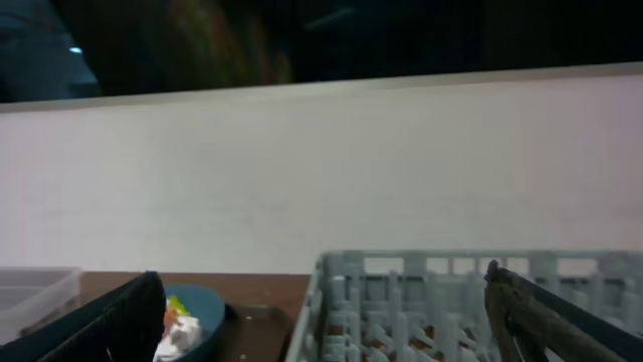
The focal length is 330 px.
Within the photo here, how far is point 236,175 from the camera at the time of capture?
25.31 inches

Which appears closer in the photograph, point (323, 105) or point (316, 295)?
point (316, 295)

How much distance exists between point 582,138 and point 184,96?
0.73m

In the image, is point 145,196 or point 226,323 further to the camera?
point 145,196

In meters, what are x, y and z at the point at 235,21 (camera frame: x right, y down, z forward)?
(-0.159, -0.302, 0.622)

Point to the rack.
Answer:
(452,303)

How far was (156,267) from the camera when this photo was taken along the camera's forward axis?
698 millimetres

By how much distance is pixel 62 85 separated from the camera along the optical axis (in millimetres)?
679

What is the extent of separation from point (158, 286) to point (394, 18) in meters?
0.63

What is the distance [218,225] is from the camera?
0.67 meters

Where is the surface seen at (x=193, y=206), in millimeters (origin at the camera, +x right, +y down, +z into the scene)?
(-255, 56, 664)

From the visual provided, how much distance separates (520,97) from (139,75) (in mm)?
727

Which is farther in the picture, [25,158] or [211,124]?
[25,158]

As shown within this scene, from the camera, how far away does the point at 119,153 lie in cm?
66.3

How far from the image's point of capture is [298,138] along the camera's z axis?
2.026 ft

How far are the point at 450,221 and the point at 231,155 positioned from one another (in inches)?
17.23

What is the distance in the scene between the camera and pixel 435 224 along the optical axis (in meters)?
0.62

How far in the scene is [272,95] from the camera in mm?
611
